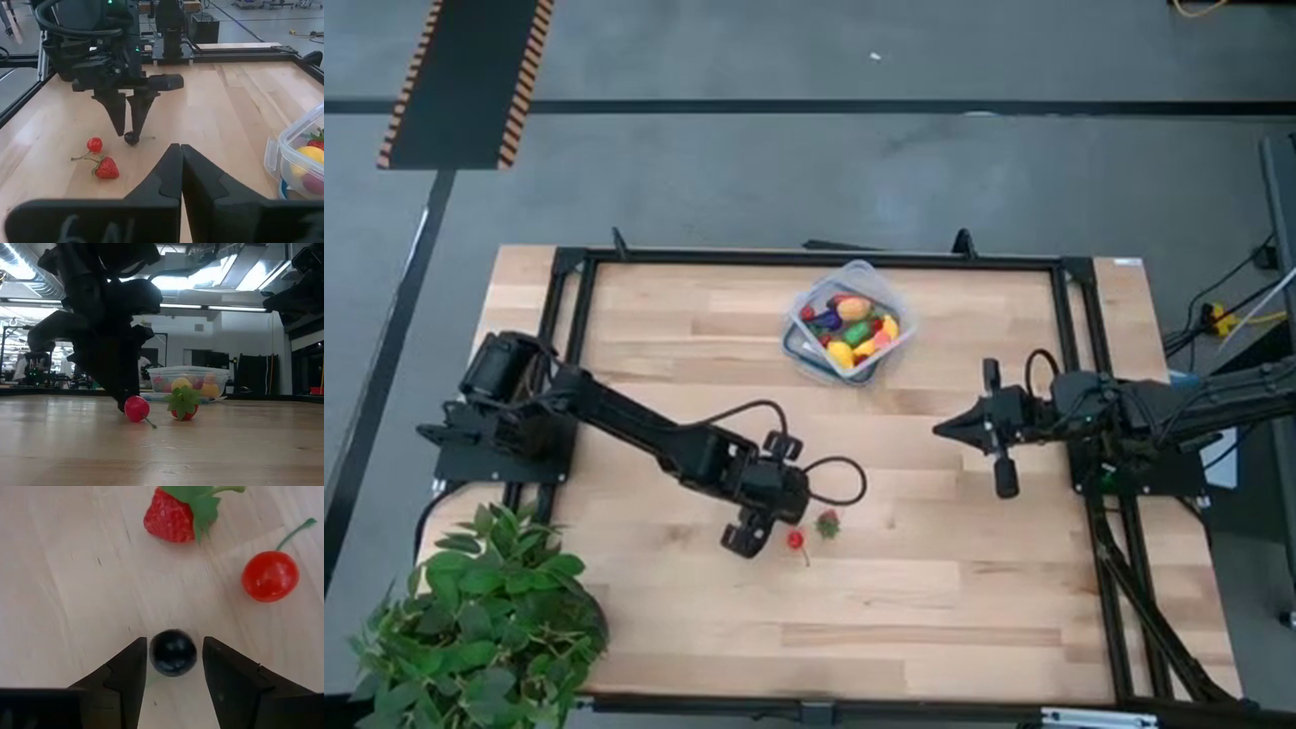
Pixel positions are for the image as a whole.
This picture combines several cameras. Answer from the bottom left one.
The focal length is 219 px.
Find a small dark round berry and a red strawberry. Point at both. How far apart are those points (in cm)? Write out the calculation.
Small dark round berry: pixel (173, 652), depth: about 10.4 cm
Red strawberry: pixel (170, 517), depth: about 10.4 cm
Offset across the image: about 6.4 cm
Depth offset = 10.4 - 10.4 = 0.0 cm
Distance = sqrt(offset across the image^2 + depth offset^2) = sqrt(6.4^2 + 0.0^2) = 6.4 cm
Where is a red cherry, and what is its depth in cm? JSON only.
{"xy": [268, 576], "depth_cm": 9.7}
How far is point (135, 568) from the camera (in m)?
0.128
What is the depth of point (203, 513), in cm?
10.5
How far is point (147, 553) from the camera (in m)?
0.127
